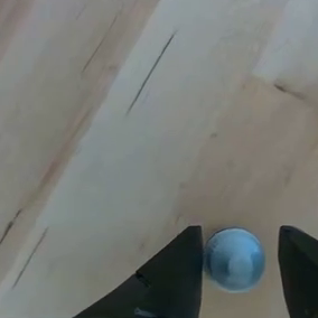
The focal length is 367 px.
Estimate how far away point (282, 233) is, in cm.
11.7
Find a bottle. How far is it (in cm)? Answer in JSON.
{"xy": [234, 259], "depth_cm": 11.1}
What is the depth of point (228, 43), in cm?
14.4
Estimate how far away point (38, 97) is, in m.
0.139
